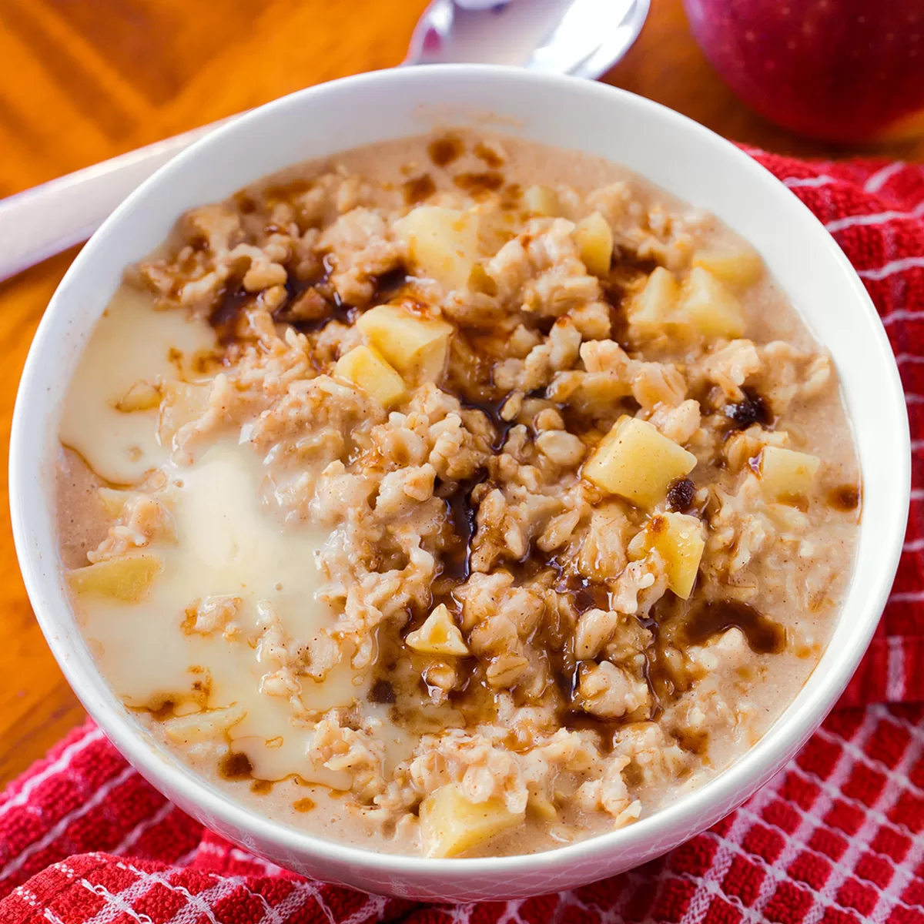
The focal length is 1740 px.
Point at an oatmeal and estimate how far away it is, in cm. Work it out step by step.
Location: (457, 497)
Edges: (64, 480), (856, 513)
Size in the image = sqrt((856 - 64)^2 + (513 - 480)^2) = 793 px
Real size: about 12.9 cm
Distance = focal length * real size / size in the image = 1740 * 12.9 / 793 = 28.3 cm
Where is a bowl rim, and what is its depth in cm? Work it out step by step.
Location: (449, 867)
Edges: (15, 498), (882, 595)
Size in the image = sqrt((882 - 15)^2 + (595 - 498)^2) = 872 px
Real size: about 13.1 cm
Distance = focal length * real size / size in the image = 1740 * 13.1 / 872 = 26.1 cm
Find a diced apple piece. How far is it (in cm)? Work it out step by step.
Location: (637, 462)
Edges: (587, 460), (694, 465)
Size in the image = sqrt((694 - 587)^2 + (465 - 460)^2) = 107 px
Real size: about 1.7 cm
Distance = focal length * real size / size in the image = 1740 * 1.7 / 107 = 27.6 cm
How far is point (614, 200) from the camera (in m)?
0.313
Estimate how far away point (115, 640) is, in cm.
27.2
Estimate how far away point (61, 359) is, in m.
0.290
